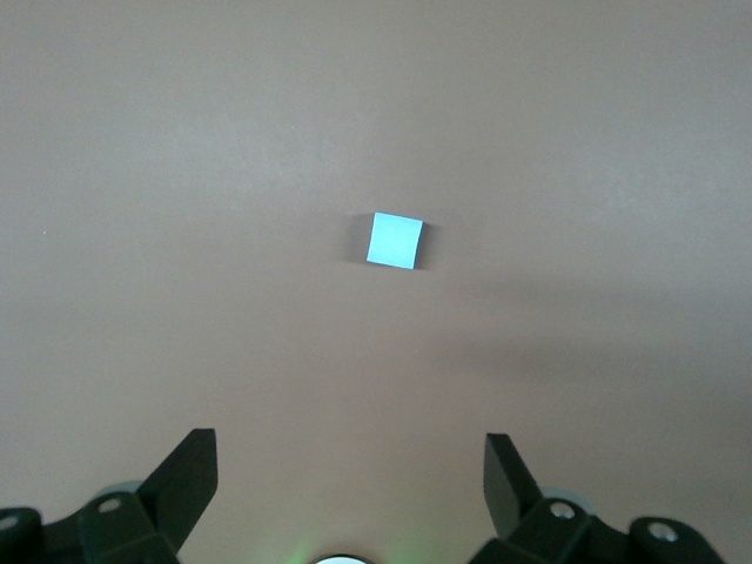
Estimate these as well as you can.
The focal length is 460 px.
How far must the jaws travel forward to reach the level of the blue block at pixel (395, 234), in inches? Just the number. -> 15.8
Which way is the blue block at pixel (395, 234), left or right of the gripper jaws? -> right
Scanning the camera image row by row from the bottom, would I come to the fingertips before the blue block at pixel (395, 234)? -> yes
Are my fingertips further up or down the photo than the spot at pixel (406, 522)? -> up
